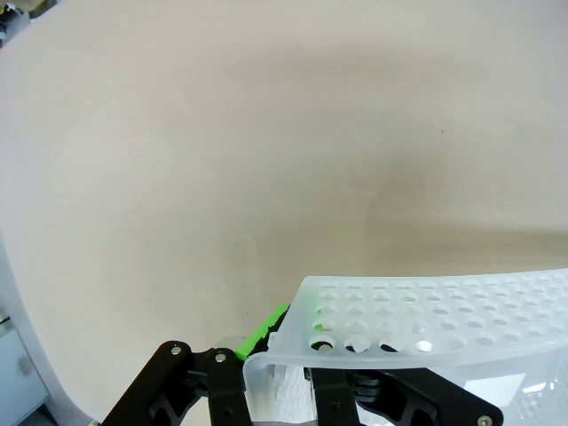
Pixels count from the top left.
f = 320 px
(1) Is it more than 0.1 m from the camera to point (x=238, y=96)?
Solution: Yes
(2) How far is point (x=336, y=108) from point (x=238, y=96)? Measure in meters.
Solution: 0.057 m
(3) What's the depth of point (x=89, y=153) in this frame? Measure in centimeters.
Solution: 22.5 cm
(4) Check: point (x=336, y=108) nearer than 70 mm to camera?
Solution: No
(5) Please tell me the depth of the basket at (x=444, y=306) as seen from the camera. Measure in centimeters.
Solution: 11.4 cm
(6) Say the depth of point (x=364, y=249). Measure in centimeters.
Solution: 17.9 cm
